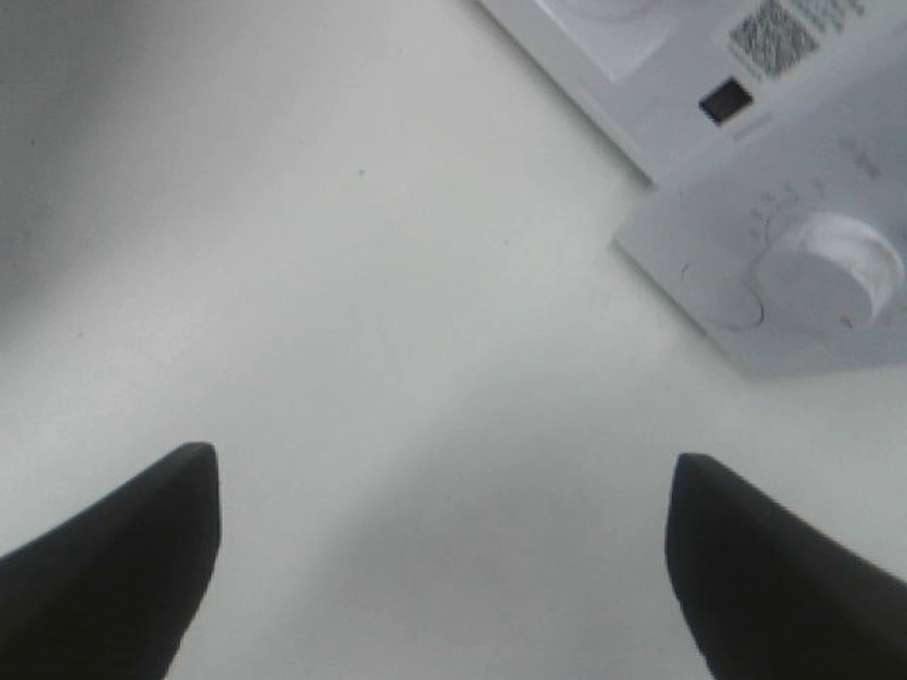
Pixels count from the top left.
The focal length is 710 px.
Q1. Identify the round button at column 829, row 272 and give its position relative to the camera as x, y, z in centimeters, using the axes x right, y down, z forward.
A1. [10.9, -1.2, 20.7]

